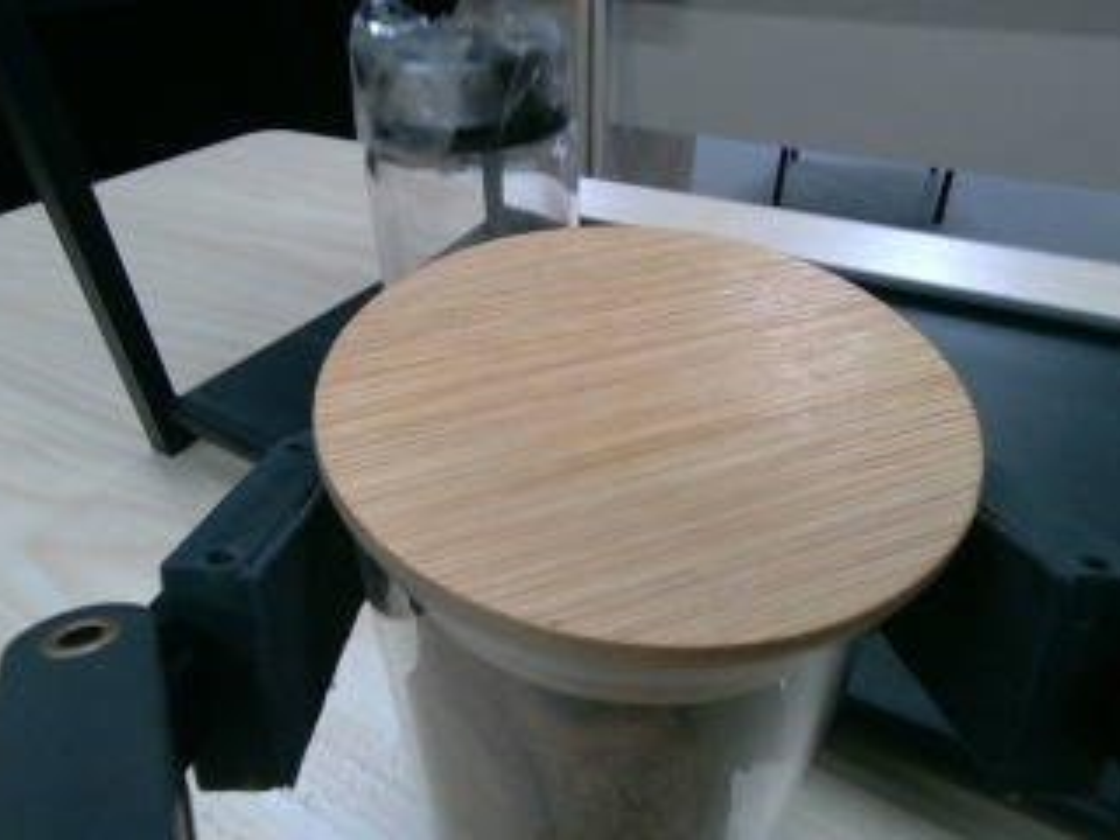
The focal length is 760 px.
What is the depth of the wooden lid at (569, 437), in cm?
6.4
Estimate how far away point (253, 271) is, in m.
0.36
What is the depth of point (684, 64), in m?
1.51
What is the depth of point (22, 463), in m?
0.25
